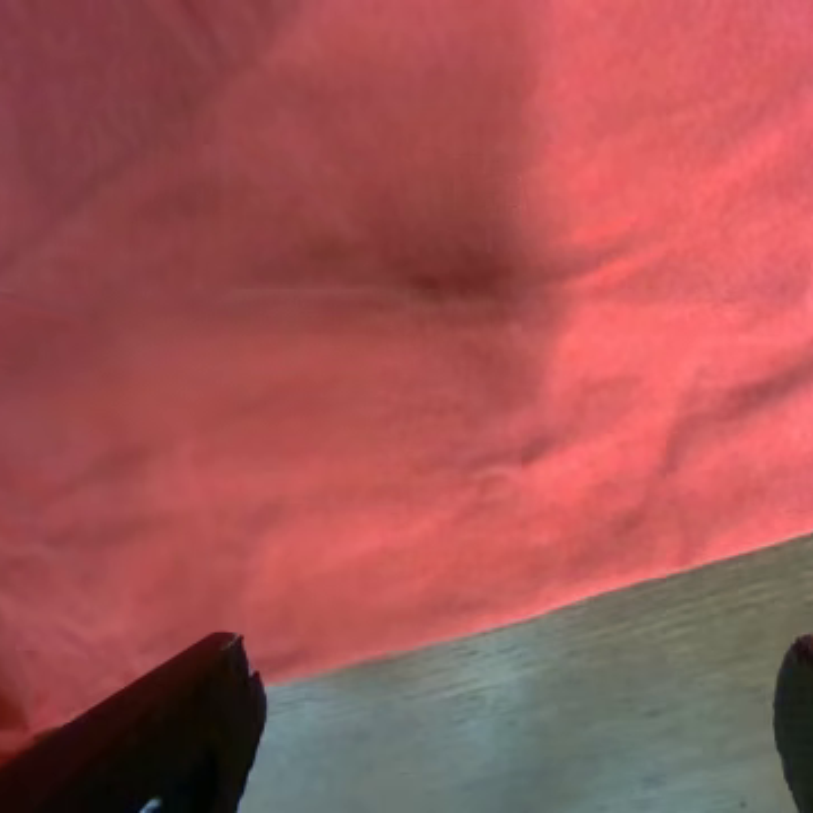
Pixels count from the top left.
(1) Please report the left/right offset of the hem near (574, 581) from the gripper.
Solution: 1.5 cm to the right.
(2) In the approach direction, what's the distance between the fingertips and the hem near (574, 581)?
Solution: 7.9 cm.
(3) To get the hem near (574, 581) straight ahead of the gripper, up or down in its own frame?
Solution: Down.
